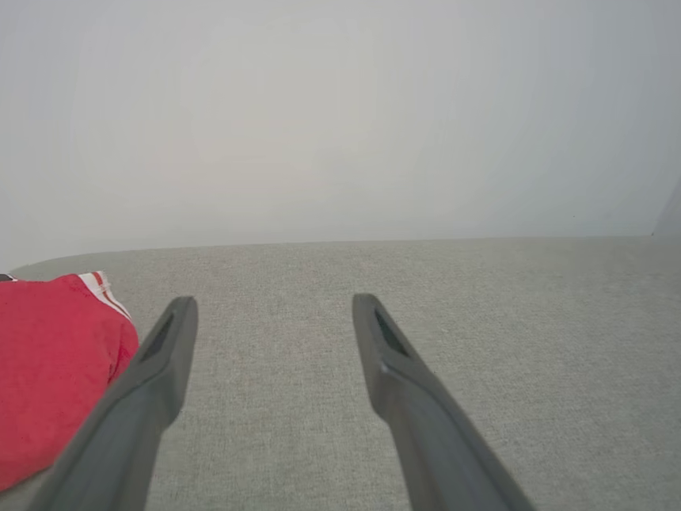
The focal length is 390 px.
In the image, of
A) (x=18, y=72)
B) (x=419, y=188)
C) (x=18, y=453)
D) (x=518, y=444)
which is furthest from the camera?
(x=419, y=188)

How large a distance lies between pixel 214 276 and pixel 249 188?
17.5 centimetres

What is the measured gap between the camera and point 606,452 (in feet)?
0.742

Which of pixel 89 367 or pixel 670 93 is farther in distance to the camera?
pixel 670 93

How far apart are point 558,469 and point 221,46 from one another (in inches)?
17.84

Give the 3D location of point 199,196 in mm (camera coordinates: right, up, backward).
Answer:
(-183, 77, -484)

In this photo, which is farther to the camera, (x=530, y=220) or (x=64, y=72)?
(x=530, y=220)

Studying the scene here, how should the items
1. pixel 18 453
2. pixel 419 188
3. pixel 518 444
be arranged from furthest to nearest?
pixel 419 188, pixel 518 444, pixel 18 453

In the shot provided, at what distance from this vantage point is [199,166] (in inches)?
18.33

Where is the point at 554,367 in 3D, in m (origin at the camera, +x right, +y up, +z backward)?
(0.135, -0.071, -0.271)

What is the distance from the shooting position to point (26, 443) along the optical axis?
169mm

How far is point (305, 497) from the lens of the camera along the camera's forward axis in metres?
0.201

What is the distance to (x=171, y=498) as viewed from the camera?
0.639 ft

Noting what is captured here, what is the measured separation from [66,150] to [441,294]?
1.455 feet

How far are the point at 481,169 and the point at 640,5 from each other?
25.6 centimetres

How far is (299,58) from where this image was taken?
0.427 m

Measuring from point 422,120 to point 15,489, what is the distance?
51.3cm

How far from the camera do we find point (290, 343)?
0.935ft

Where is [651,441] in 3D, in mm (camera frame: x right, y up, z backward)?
(168, -101, -232)

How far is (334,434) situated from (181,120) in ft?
1.243

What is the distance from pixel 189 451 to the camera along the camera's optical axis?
0.216 metres

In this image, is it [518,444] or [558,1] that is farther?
[558,1]

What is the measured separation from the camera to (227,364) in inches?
10.54
